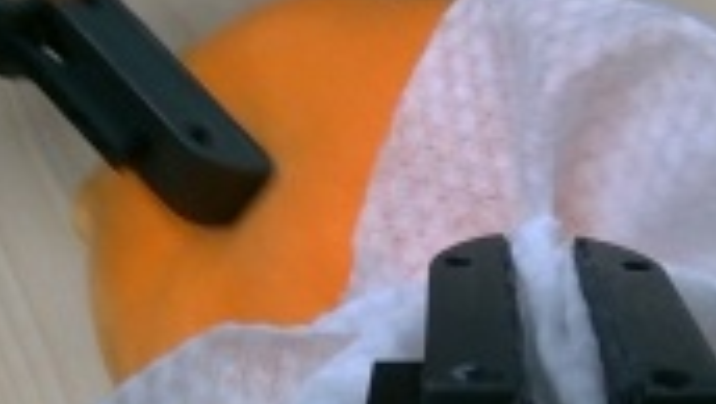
<question>is the spot at pixel [443, 335] more distant from the lens than the spot at pixel [276, 152]
Answer yes or no.</question>
<answer>No</answer>
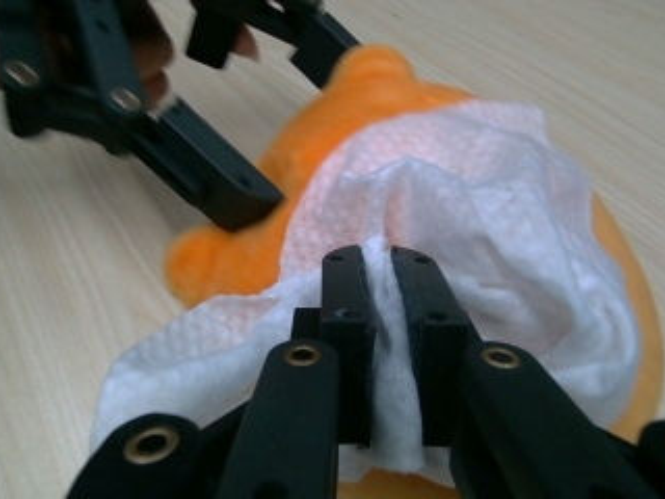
<question>is the spot at pixel [572, 129] more distant from the lens than the spot at pixel [244, 246]
Answer yes or no.</question>
<answer>Yes</answer>
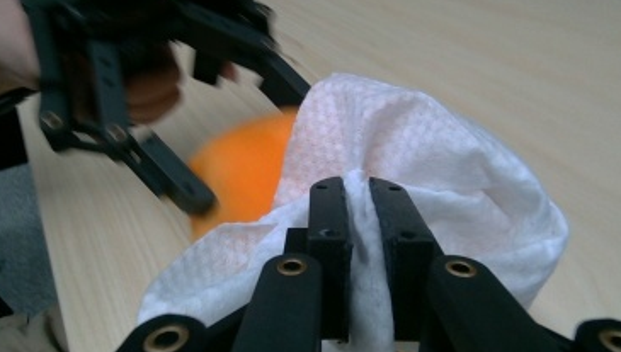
<question>is the spot at pixel [346, 12] more distant from the lens than the spot at pixel [291, 160]
Answer yes or no.</question>
<answer>Yes</answer>
